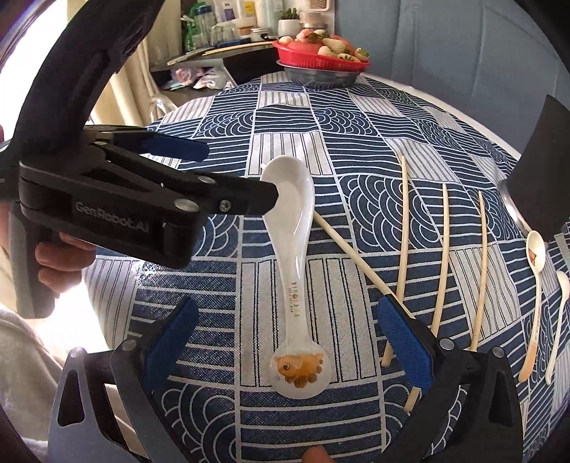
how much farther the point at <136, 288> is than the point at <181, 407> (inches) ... 1.6
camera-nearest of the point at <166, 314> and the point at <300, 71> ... point at <166, 314>
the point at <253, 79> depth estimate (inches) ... 14.6
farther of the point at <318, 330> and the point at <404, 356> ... point at <318, 330>
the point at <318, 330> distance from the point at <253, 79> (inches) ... 18.1
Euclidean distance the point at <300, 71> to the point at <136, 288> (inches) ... 14.3
